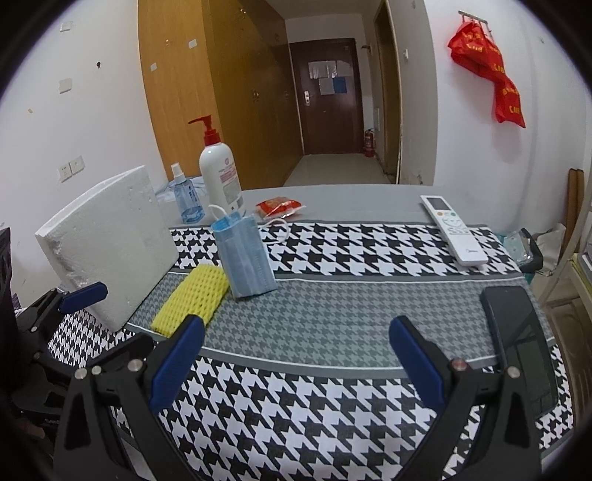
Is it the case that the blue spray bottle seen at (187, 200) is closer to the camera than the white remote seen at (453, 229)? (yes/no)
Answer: no
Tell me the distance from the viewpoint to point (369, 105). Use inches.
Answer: 114.0 inches
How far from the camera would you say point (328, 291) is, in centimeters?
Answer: 24.5 centimeters
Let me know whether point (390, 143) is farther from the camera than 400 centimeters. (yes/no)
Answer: no
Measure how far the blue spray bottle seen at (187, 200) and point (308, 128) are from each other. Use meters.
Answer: 3.541 meters
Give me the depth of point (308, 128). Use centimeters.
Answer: 334.9 centimeters
